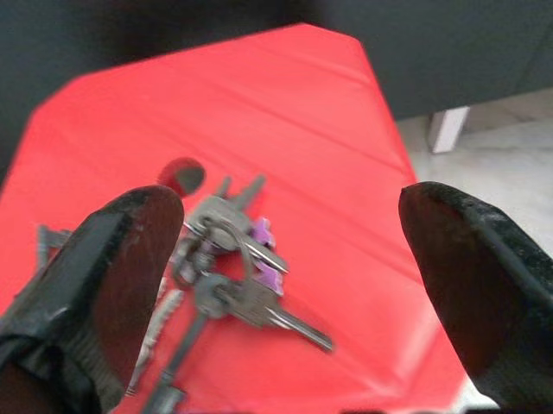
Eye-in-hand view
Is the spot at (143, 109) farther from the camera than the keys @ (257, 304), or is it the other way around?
the spot at (143, 109)
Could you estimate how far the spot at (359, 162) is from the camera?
roughly 188 mm
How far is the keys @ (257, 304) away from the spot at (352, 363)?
roughly 43 mm
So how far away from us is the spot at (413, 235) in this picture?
roughly 94 mm
